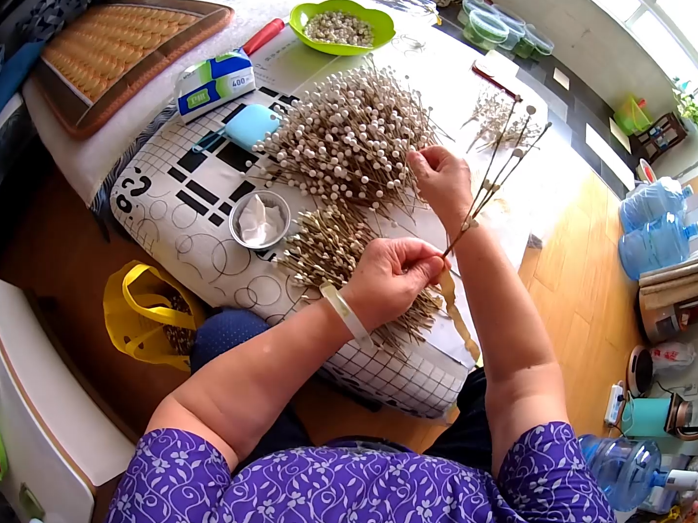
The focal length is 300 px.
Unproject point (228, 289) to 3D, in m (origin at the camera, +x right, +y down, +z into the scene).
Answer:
(-0.166, 0.038, 0.388)

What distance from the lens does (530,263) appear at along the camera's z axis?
0.934 meters

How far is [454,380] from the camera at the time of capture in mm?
400

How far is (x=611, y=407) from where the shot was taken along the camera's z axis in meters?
0.774

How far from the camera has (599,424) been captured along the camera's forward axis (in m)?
0.791

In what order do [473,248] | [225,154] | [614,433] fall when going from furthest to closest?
[614,433]
[225,154]
[473,248]

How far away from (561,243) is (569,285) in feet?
0.589

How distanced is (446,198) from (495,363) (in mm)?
199

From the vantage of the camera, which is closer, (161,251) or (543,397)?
(543,397)

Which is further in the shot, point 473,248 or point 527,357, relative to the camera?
point 473,248

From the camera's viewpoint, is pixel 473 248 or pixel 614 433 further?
pixel 614 433

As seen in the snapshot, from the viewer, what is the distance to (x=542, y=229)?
0.975m

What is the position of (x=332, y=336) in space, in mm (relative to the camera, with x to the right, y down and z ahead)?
(-16, 69, 272)

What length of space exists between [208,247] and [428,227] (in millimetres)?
332

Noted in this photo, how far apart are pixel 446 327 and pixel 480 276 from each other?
0.442 feet

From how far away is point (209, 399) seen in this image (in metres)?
0.237

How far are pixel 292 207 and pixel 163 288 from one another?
44.8 centimetres

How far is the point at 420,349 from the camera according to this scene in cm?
39.7

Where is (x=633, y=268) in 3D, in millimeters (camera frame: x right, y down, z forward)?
(1482, 37, 1041)

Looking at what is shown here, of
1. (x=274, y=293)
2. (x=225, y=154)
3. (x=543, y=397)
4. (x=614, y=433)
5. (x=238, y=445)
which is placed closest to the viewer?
(x=543, y=397)

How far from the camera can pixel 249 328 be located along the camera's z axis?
0.329 m

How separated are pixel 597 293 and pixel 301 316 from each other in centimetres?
130.9

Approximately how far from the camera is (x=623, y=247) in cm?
104.3
